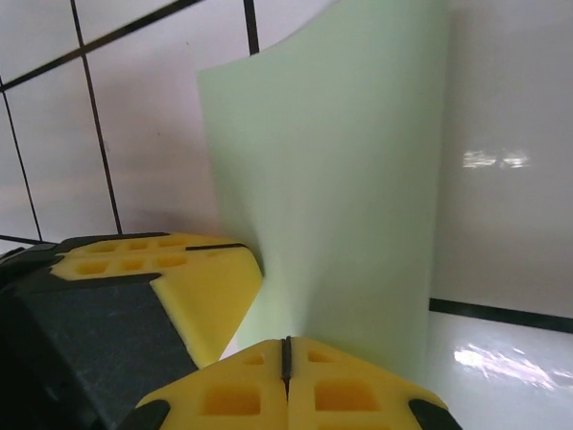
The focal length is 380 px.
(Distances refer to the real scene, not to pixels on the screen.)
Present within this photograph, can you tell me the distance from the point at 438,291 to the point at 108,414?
10.2 centimetres

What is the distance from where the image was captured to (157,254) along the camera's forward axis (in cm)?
12.5

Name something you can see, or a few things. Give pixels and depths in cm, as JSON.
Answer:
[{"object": "sheet", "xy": [346, 178], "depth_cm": 11.1}]

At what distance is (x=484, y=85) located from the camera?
87 millimetres

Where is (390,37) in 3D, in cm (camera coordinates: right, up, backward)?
(2.6, 4.5, -9.6)

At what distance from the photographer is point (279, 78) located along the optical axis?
0.117 metres

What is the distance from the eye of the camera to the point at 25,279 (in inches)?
4.38

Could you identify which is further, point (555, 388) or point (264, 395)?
point (555, 388)

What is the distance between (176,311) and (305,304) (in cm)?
4.4

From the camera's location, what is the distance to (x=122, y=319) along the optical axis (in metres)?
0.104

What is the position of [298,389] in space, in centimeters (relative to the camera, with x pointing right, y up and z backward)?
(0.2, -3.1, -6.6)

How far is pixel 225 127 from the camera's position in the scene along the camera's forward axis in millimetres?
134

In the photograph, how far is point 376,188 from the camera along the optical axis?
10.6 cm

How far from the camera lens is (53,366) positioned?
0.350 ft

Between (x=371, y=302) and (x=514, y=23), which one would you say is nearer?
(x=514, y=23)

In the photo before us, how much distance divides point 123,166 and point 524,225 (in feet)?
0.522

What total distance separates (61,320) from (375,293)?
8.9 cm

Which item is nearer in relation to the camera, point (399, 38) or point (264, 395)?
point (264, 395)
